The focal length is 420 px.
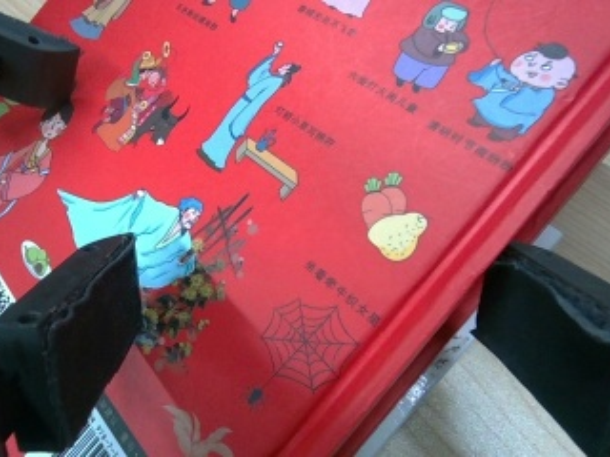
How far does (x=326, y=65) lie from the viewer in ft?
0.307

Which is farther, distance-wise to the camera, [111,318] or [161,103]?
[161,103]

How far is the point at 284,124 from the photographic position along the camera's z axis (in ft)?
0.301

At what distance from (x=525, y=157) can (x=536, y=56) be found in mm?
21

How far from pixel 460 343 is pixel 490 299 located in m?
0.054

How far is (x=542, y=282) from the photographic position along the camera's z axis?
7.0 centimetres

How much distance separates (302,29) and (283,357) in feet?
0.247

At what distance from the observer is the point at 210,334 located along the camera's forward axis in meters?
0.083

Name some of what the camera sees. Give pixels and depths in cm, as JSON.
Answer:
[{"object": "top cover", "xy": [288, 143], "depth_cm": 9.0}]

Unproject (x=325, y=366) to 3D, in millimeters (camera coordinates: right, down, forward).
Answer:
(3, 25, 76)

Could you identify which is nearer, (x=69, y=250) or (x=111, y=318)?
(x=111, y=318)

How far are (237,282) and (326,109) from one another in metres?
0.042

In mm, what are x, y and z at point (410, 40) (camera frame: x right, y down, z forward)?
(22, -40, 90)

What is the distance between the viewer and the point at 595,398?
0.206 ft

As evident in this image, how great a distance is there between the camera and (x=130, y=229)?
96 mm

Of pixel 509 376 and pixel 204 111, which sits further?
pixel 509 376

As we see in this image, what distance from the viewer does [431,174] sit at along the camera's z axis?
8.0 centimetres

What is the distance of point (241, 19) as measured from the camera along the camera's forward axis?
0.107m
